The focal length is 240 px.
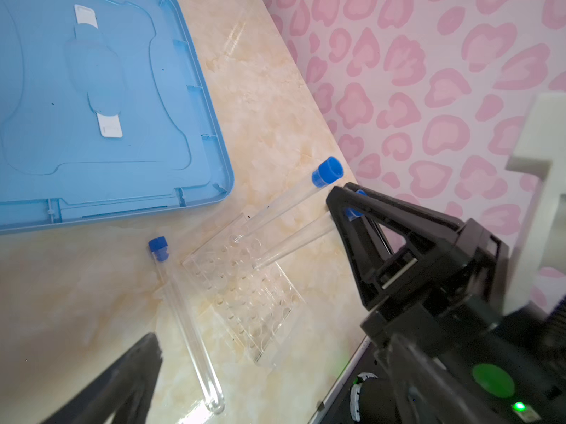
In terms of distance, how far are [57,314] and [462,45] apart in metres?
0.616

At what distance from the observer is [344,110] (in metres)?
0.556

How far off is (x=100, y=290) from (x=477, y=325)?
0.252m

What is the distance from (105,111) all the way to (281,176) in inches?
9.21

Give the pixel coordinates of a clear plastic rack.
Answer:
(242, 293)

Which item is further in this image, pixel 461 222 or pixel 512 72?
pixel 512 72

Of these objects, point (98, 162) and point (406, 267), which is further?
point (98, 162)

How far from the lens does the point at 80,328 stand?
0.178m

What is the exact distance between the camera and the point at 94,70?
0.812 ft

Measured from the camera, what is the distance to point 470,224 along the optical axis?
15.5 centimetres

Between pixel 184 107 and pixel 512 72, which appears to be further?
pixel 512 72

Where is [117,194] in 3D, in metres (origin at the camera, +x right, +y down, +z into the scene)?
(-0.160, -0.016, 0.222)

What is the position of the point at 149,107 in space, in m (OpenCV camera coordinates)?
(-0.159, -0.116, 0.272)

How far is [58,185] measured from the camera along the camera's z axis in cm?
19.6

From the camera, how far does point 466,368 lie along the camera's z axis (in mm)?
126

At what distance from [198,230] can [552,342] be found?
0.267 meters

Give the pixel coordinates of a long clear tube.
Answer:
(294, 240)

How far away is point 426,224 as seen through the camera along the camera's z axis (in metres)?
0.138

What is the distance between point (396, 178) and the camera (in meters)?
0.524
